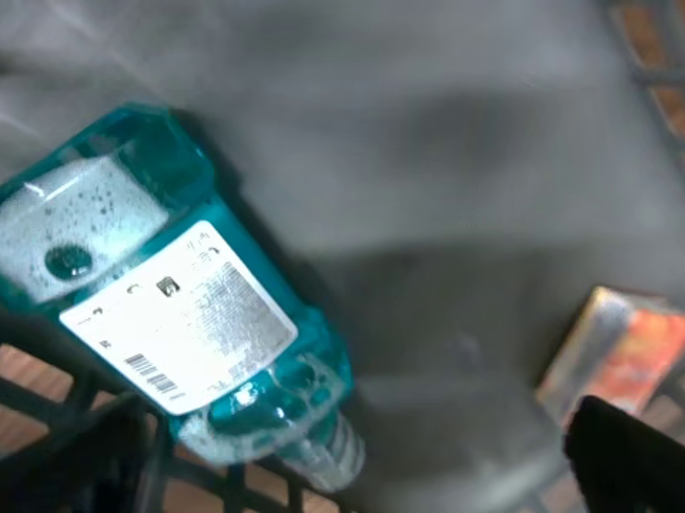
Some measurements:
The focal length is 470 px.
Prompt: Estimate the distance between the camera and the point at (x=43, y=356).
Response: About 0.174 m

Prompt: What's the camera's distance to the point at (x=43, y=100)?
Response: About 0.152 m

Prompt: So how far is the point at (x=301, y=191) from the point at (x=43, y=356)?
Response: About 0.115 m

